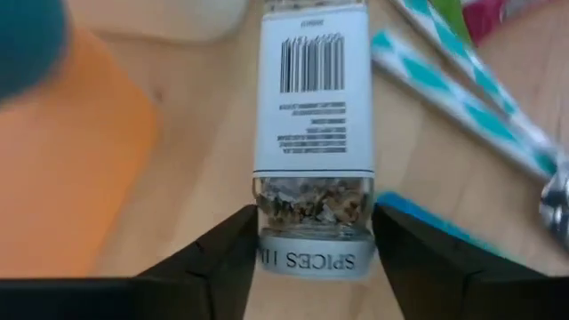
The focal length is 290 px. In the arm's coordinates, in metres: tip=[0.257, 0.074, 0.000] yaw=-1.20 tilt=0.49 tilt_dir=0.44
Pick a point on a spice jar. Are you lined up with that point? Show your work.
Spice jar: at (313, 133)
Going straight down, the gripper lands at: (313, 212)
Offset right in the image ≈ -0.001 m
Offset up in the image ≈ 0.026 m
Image right, in the arm's axes = (cos(yaw), sin(yaw)) = (cos(-1.20), sin(-1.20)) = (0.362, -0.932)
Image up, in the arm's axes = (-sin(yaw), cos(yaw)) = (0.932, 0.362)
Move = offset right × image right + offset up × image up = -0.001 × (0.362, -0.932) + 0.026 × (0.932, 0.362) = (0.024, 0.010) m
New position = tip + move = (0.257, 0.074) + (0.024, 0.010) = (0.281, 0.084) m
Length of the move = √(0.024² + 0.010²) = 0.026 m
Lined up (within 0.02 m)? 0.026 ≥ 0.02, so no
